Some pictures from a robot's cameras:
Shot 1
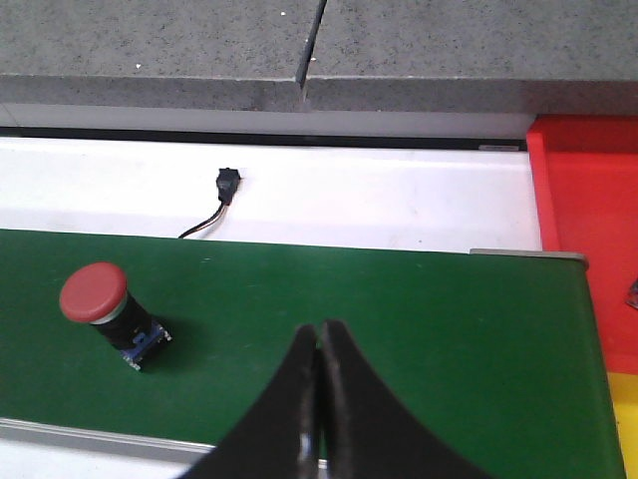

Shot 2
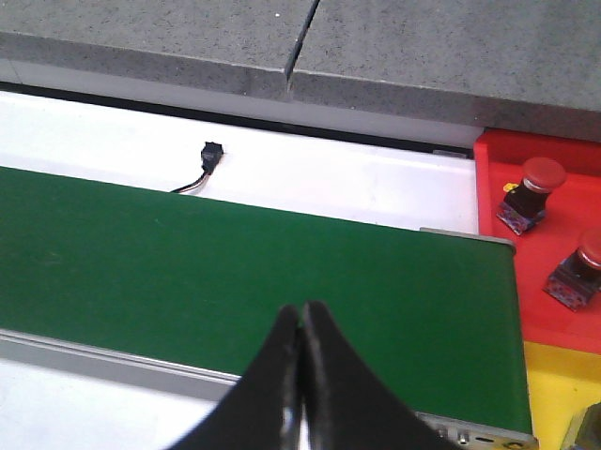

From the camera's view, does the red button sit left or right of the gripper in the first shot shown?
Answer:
Left.
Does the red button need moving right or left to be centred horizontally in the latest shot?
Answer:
Left.
